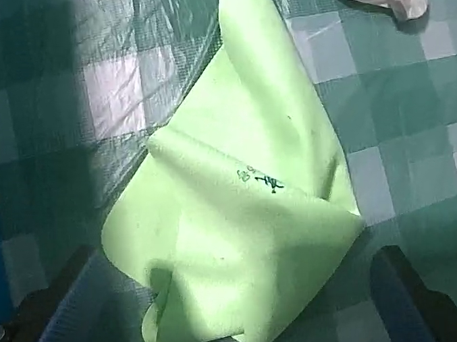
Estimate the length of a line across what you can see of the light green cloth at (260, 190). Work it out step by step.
True size ≈ 7.9 cm
Opposite edges: (150, 136), (356, 238)
Size in the image = √((356 − 150)² + (238 − 136)²) = 230 px
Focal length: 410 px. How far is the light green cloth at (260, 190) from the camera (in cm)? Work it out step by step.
Distance = focal length × true size / size in the image = 410 × 7.9 / 230 = 14.1 cm
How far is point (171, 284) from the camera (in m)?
0.143
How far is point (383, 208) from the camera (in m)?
0.154
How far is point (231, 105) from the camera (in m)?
0.150
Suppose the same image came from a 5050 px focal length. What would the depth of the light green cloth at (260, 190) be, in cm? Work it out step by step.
Distance = focal length × true size / size in the image = 5050 × 7.9 / 230 = 173.5 cm
